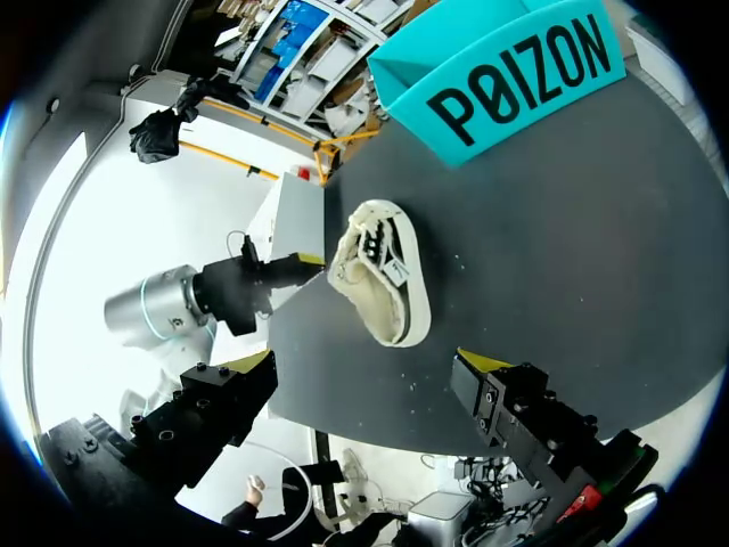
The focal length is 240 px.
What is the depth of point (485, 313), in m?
0.259
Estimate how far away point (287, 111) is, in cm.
184.5
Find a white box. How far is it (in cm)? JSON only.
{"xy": [308, 91], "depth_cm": 163.6}
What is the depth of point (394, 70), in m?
0.391
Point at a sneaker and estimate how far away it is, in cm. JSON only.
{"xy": [376, 272], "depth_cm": 29.9}
